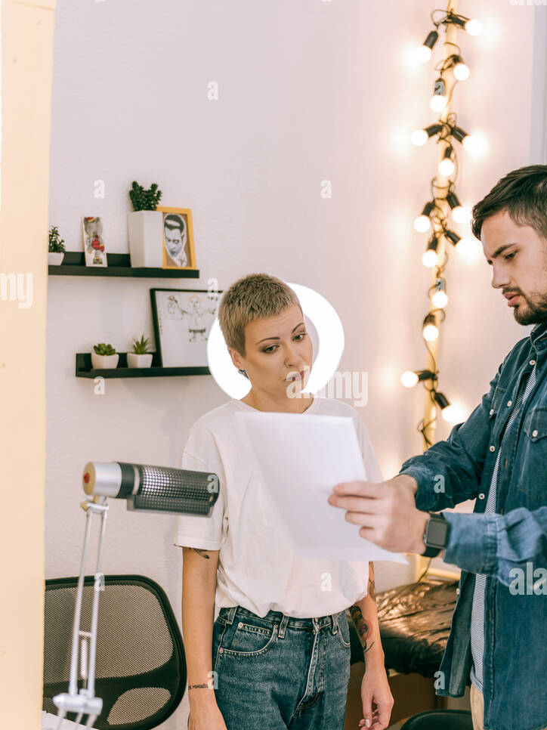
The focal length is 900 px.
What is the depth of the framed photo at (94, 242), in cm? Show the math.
Endpoints: (90, 216), (96, 267)
Physical span ≈ 14.4 cm
Apparent span = √((96 - 90)² + (267 - 216)²) = 51 px
Depth = focal length · physical span / apparent span = 900 · 14.4 / 51 = 254.1 cm
